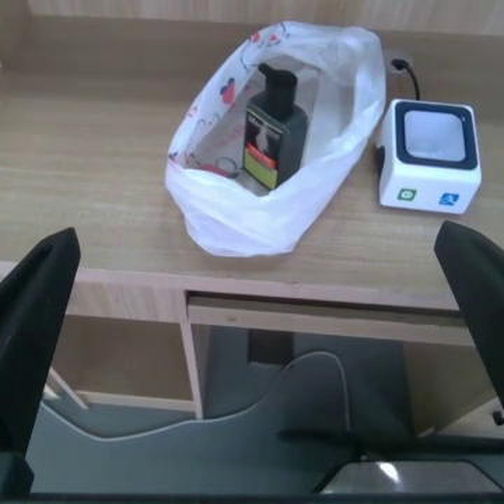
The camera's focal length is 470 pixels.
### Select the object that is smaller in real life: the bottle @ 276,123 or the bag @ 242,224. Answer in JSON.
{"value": "bottle"}

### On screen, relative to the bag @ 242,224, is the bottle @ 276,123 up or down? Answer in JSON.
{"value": "up"}

